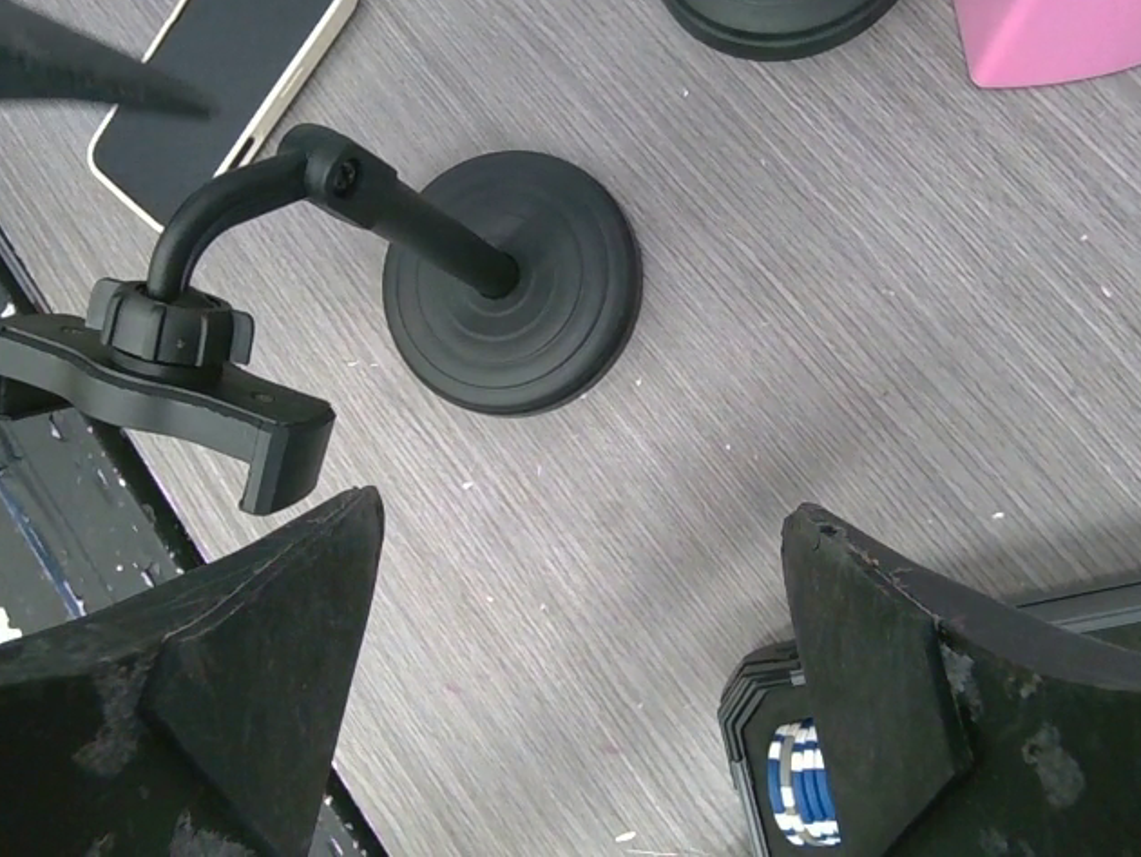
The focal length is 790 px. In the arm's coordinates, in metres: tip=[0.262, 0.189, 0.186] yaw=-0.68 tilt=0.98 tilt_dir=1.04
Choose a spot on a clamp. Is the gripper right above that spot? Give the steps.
Clamp: pixel (158, 375)
Where the gripper would land: (678, 501)
Offset right in the picture ≈ -0.094 m
Offset up in the picture ≈ 0.028 m
Picture right, in the arm's axes = (cos(yaw), sin(yaw)) = (cos(-0.68), sin(-0.68)) = (0.778, -0.629)
Picture up, in the arm's axes = (-sin(yaw), cos(yaw)) = (0.629, 0.778)
Move = offset right × picture right + offset up × picture up = -0.094 × (0.778, -0.629) + 0.028 × (0.629, 0.778) = (-0.056, 0.081) m
New position = tip + move = (0.262, 0.189) + (-0.056, 0.081) = (0.206, 0.270) m
Length of the move = √((-0.056)² + 0.081²) = 0.098 m
Lined up (within 0.02 m)? 0.098 ≥ 0.02, so no
